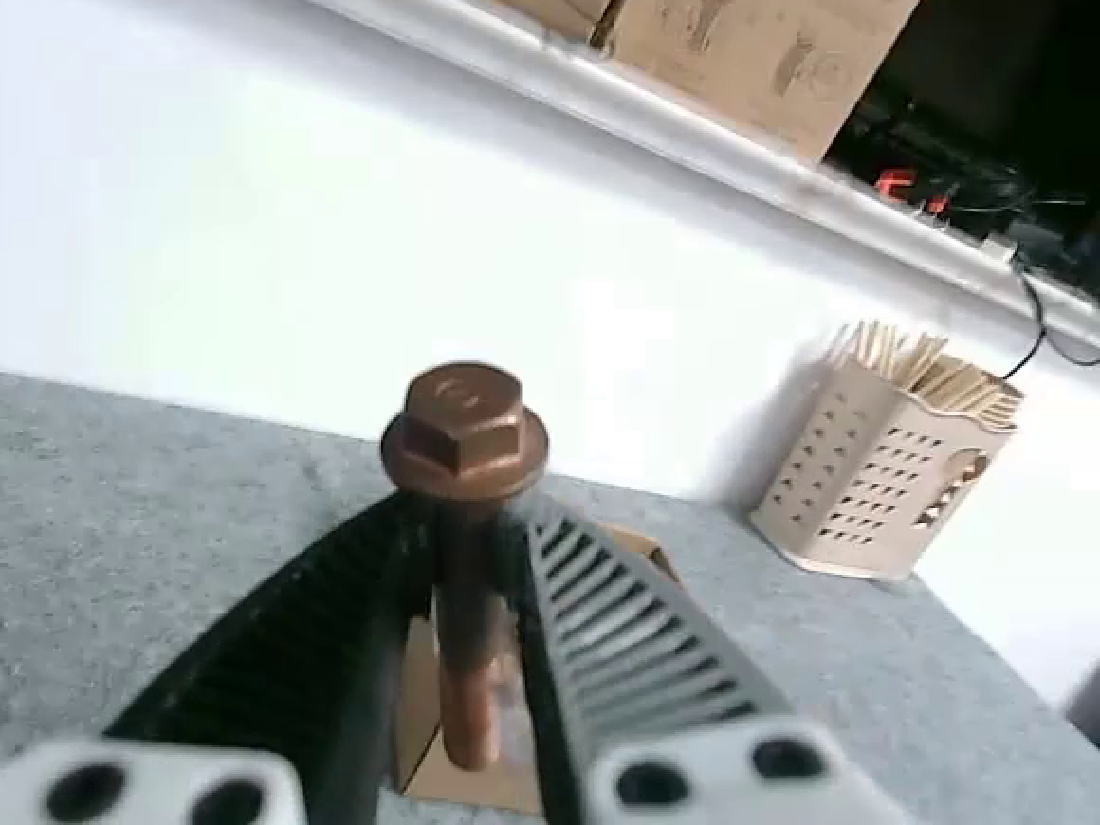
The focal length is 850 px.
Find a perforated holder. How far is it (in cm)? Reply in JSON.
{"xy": [879, 469], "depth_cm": 66.4}
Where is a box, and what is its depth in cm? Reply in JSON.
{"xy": [765, 14], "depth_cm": 55.7}
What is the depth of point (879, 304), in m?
0.69
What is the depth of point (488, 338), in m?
0.58
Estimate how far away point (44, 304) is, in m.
0.47
